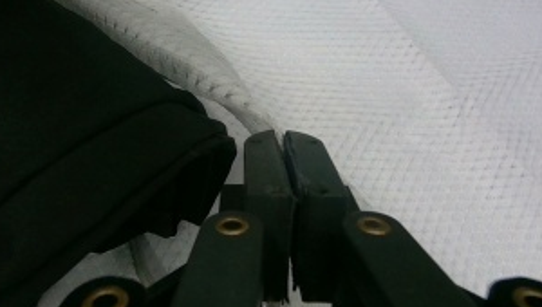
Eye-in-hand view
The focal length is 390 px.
Depth of the surface at x=501, y=241 from the viewer in inches?
It's 8.7in away.
Would you say the surface at x=315, y=239 lies more than 2in from where the camera is? (Y/N)
Y
How far away from the viewer does the surface at x=374, y=262 sit in inches?
Estimated at 2.5in.
How far off is the surface at x=485, y=8 from whoever took this picture in inches?
11.6in.
So how far away from us is the surface at x=311, y=18 in this picture in inches?
10.3in, roughly.
